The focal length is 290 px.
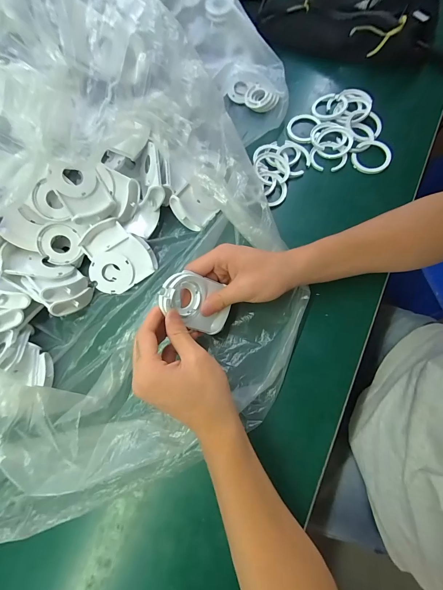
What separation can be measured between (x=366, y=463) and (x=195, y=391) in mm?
333

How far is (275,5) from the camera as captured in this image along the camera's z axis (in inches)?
19.18

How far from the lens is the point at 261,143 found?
0.44m

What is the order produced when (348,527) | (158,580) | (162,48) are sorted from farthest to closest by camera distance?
(348,527) > (162,48) > (158,580)

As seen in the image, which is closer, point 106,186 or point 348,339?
point 348,339

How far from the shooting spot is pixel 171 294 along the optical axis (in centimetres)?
28.1

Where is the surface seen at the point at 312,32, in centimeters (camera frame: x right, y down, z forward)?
(15.1, -43.3, 47.6)

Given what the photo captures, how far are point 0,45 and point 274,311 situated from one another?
1.437ft

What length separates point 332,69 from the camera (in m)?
0.49

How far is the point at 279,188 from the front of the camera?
413 millimetres

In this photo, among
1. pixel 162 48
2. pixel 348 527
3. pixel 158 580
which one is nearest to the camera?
pixel 158 580

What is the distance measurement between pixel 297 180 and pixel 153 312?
0.952 feet

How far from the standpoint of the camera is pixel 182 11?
0.47 metres

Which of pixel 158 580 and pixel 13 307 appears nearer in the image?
pixel 158 580

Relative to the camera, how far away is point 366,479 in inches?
16.23

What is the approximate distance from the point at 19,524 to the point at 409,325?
593mm

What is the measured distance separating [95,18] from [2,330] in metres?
0.38

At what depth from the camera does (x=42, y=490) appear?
268mm

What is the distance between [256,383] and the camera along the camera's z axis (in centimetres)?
31.2

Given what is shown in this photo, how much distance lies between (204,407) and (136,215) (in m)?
0.28

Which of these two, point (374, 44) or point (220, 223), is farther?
point (374, 44)

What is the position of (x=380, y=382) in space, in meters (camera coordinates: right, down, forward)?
(0.258, 0.143, 0.468)

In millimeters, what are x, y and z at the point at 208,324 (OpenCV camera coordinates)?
(-14, 33, 324)
